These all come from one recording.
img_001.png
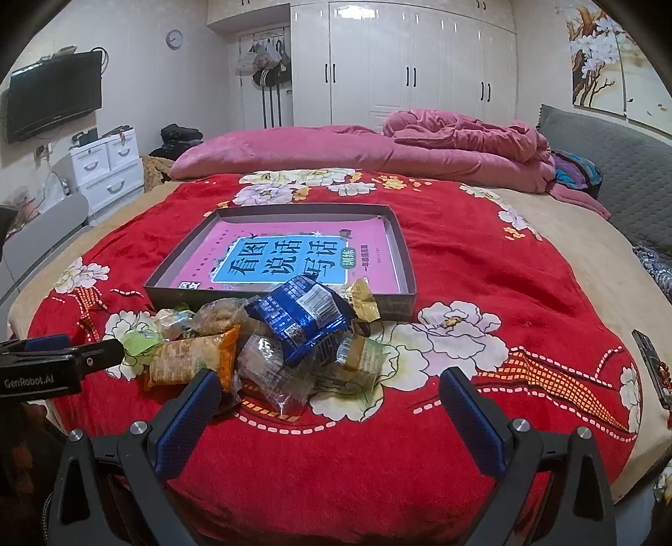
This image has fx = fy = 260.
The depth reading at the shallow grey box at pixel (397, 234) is 356 mm.
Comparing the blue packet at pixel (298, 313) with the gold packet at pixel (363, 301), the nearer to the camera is the blue packet.
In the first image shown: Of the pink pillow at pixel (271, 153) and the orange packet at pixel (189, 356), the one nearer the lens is the orange packet.
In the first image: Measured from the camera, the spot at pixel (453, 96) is 2045 mm away.
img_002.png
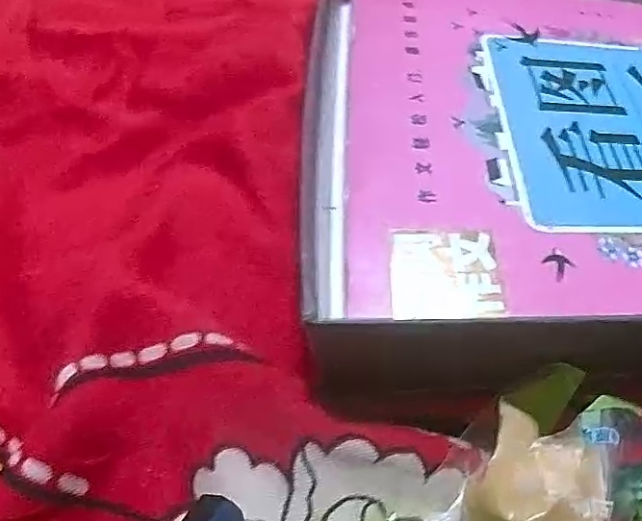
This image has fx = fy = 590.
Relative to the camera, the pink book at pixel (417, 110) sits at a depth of 214 mm.
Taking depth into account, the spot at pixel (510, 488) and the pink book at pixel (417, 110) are 146 mm apart.
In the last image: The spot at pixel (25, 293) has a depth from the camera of 171 mm.
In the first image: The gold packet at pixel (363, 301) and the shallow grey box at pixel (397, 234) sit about 172 mm from each other.
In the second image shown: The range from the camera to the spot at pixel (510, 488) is 112 mm.
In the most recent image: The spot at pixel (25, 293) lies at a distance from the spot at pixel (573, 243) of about 173 mm.
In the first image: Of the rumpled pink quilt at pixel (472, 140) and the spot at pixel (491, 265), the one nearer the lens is the spot at pixel (491, 265).
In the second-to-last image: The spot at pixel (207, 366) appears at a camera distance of 164 mm.
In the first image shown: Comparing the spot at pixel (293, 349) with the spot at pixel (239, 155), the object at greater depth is the spot at pixel (239, 155).
